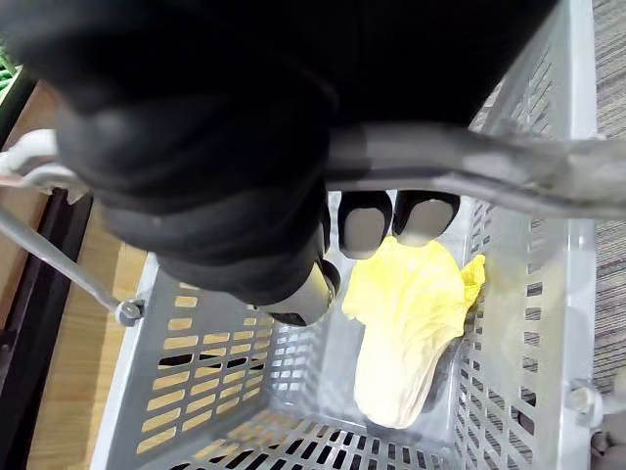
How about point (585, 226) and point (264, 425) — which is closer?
point (585, 226)

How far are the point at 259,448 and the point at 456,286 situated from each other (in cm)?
21.4

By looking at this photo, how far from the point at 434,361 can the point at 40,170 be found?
0.977ft

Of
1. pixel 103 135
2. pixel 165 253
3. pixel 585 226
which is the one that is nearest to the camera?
pixel 103 135

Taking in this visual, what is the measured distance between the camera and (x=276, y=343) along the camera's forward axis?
1.156 feet

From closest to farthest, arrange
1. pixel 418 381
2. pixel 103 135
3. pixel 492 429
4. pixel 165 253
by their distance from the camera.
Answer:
pixel 103 135 → pixel 165 253 → pixel 492 429 → pixel 418 381

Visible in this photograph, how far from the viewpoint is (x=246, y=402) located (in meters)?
0.305

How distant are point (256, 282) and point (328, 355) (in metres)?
0.289

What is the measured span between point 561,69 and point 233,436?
1.139 feet

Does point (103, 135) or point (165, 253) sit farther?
point (165, 253)

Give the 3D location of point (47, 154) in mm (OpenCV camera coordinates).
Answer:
(-74, -27, 85)

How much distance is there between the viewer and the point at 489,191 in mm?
80

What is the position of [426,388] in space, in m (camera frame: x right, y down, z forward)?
(0.112, 0.130, 0.271)

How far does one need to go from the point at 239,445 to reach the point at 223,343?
8.6 cm

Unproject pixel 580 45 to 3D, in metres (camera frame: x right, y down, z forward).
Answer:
(0.132, -0.096, 0.137)

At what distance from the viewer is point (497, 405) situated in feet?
0.618

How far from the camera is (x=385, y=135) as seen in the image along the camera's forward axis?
7.3 cm

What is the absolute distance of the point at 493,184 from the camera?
3.05 inches

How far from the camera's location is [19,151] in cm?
8.8

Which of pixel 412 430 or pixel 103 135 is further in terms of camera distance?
pixel 412 430

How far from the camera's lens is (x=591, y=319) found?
0.395 ft

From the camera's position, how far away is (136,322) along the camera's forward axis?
0.198 meters

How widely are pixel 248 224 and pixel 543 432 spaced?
0.159m
